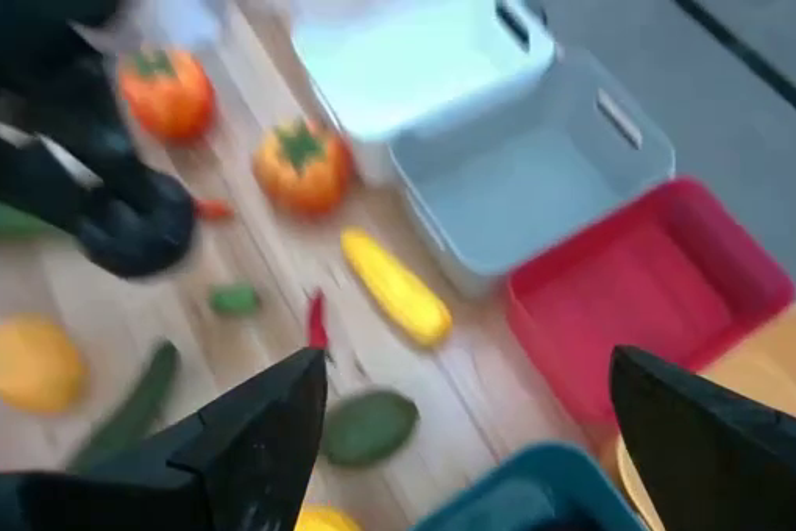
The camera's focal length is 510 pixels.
1. What forward distance along the approach axis separates the fingertips from the yellow corn at (412, 306)? (Unit: centimetres) Tell me briefly.
25.6 cm or so.
2. What forward distance along the approach axis separates the fingertips from the red basket at (662, 281)? (Unit: centimetres) Tell me briefly.
31.1 cm or so.
3. What forward distance along the approach axis separates the fingertips from the red chili at (316, 306)? (Unit: centimetres) Tell me briefly.
28.4 cm or so.
4. Operator question: is the yellow corn at (412, 306) on the right of the gripper? Yes or no?
no
5. The red basket at (662, 281), left or right of the fingertips, and how much? (Unit: centimetres) Tell me briefly.
Something like 19.5 cm to the right.
6. Which way, and how far, should the hand shift sideways to be centered on the red chili at (316, 306)? (Unit: centimetres) Tell me briefly.
From here, 9.7 cm to the left.
